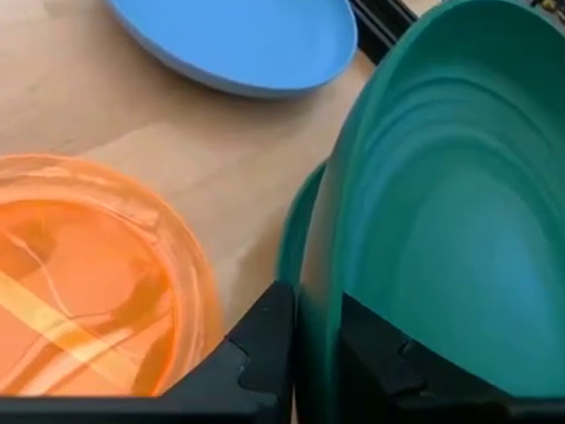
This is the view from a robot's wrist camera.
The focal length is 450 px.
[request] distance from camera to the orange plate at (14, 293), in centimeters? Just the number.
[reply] 19.1
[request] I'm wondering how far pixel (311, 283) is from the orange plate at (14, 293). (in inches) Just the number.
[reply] 6.4
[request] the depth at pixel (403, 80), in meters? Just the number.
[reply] 0.145
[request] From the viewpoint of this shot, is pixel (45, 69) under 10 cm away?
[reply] no
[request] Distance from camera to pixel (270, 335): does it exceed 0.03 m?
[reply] yes
